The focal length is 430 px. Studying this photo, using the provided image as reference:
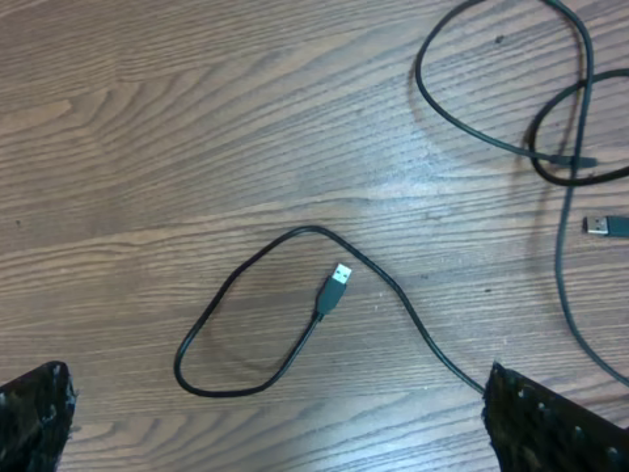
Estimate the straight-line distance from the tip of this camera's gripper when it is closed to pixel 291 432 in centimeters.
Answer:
28.2

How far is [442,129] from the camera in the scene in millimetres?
330

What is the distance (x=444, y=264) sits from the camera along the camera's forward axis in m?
0.333

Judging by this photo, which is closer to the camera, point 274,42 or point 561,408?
point 561,408

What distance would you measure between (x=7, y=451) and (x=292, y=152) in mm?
291

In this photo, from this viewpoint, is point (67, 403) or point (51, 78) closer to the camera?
point (67, 403)

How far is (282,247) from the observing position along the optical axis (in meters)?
0.342

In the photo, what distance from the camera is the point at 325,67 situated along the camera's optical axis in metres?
0.336

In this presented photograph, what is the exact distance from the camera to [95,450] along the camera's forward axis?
36.2 cm

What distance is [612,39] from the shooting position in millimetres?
320

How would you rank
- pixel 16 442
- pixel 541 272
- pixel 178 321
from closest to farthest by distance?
pixel 16 442, pixel 541 272, pixel 178 321

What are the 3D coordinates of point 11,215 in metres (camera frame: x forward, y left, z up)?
(0.361, 0.272, 0.018)

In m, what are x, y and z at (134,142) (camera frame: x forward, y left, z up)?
(0.350, 0.153, 0.079)

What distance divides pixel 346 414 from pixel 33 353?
0.924ft

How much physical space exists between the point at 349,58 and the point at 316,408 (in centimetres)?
27.9

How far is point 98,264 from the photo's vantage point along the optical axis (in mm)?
355

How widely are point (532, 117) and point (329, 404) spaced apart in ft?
0.883

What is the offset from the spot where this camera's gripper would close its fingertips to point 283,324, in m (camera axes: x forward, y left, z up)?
(0.249, 0.018, -0.038)

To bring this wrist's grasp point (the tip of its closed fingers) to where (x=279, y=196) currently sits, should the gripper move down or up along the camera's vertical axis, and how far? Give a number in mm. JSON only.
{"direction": "up", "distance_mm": 66}

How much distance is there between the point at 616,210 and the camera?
1.059 feet

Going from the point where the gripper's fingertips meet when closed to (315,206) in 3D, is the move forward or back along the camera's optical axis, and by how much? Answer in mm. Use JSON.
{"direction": "forward", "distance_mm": 245}

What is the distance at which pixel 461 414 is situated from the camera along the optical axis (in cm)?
33.6

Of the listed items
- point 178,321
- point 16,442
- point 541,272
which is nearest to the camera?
point 16,442

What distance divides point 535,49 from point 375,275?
205 millimetres

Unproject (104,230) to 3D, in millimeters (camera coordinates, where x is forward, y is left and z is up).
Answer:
(354, 181, 5)

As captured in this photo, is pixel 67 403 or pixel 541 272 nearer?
pixel 67 403

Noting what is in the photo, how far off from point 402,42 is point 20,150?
13.29 inches
